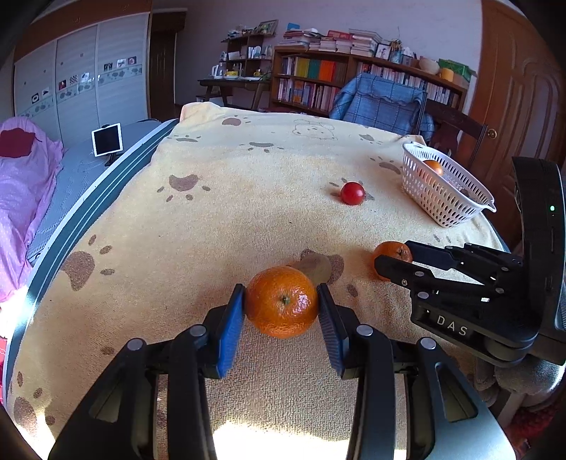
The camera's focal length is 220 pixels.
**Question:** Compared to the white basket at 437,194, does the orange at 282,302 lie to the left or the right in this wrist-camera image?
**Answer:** left

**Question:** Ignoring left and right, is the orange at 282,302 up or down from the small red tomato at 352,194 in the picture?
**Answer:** down

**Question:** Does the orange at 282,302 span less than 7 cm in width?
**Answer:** yes

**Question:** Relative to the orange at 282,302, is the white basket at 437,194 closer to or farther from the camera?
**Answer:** farther

